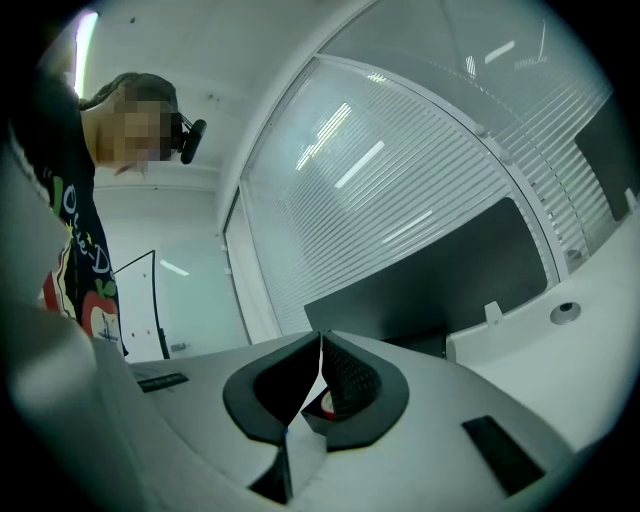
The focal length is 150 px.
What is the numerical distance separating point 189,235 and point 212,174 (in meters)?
1.156

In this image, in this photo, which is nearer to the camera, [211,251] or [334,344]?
[334,344]

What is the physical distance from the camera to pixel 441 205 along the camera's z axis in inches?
12.63

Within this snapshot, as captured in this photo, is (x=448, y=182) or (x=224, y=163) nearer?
(x=448, y=182)

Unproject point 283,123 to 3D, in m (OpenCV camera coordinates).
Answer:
(-0.245, -0.872, 0.802)

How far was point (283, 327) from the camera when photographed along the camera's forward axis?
2.826 feet

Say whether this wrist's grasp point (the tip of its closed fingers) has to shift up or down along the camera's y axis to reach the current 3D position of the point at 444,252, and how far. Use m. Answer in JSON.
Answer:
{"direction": "up", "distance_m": 0.057}

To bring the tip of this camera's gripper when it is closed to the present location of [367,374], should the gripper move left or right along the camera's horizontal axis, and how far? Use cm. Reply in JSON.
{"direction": "right", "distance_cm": 2.9}

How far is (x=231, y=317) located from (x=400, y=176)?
1.854m

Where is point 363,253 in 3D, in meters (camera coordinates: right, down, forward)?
(0.145, -0.003, 0.495)

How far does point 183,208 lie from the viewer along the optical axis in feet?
5.579

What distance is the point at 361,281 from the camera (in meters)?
0.454

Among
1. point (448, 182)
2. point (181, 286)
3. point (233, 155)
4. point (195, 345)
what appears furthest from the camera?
point (233, 155)

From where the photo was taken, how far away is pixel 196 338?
1.157 m

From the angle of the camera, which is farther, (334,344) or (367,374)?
(334,344)

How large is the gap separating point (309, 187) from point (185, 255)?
1.790m

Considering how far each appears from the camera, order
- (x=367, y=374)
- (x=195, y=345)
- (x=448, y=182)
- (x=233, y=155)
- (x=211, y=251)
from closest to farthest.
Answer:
1. (x=367, y=374)
2. (x=448, y=182)
3. (x=195, y=345)
4. (x=233, y=155)
5. (x=211, y=251)

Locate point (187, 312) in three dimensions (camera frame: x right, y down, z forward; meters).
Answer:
(-1.391, 0.610, 1.218)

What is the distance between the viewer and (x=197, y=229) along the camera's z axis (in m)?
1.681

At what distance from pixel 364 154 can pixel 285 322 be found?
92.5 cm

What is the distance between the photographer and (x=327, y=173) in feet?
1.903

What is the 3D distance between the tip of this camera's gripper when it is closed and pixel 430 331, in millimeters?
319

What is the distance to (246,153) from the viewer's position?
1.166 m

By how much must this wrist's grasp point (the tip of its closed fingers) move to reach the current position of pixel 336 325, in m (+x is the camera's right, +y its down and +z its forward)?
(0.068, 0.215, 0.427)

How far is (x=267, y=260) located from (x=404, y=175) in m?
0.865

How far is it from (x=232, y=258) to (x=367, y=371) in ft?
6.336

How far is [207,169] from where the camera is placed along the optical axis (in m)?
1.890
